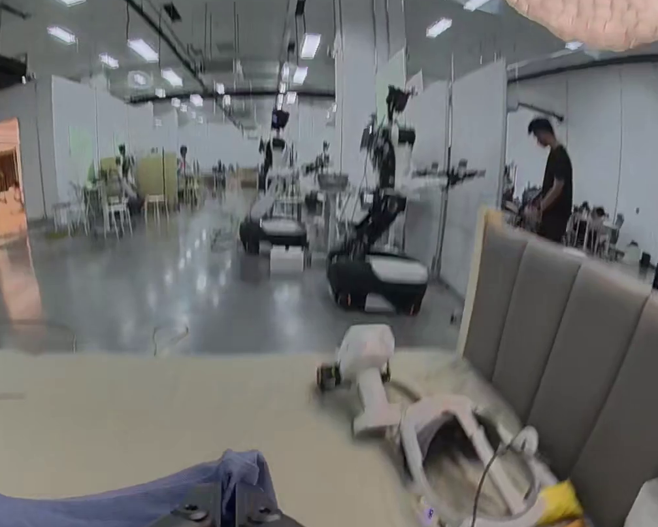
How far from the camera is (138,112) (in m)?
6.160

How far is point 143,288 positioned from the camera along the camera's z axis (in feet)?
8.800

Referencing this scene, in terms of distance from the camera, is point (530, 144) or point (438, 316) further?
point (530, 144)

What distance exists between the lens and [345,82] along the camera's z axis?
209.49 inches

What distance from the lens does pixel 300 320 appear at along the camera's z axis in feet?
7.641

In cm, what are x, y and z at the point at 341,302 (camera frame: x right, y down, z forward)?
(8.7, 26.2, 254.3)

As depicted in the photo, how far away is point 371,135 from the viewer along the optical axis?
8.082 feet

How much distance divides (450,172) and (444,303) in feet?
3.345

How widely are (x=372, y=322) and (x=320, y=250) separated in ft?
5.666

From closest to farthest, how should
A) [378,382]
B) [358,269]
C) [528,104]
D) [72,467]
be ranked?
[72,467], [378,382], [358,269], [528,104]

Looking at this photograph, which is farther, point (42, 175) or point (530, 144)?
point (530, 144)

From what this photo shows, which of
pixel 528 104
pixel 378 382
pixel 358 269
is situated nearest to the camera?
pixel 378 382

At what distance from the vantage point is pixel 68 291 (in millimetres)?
2508

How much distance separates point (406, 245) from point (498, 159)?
196.0 centimetres

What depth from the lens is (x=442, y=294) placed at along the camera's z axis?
9.989ft

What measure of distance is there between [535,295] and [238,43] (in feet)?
24.627

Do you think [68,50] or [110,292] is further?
[68,50]

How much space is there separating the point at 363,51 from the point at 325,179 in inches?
112.26

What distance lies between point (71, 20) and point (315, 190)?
18.085 ft

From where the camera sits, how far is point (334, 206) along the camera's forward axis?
13.631ft

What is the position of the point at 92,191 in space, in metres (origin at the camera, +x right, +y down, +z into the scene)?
(-3.835, -1.364, 5.287)

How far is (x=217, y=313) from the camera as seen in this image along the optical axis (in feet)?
7.616

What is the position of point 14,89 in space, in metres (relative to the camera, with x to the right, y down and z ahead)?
(-5.384, -3.580, 4.684)
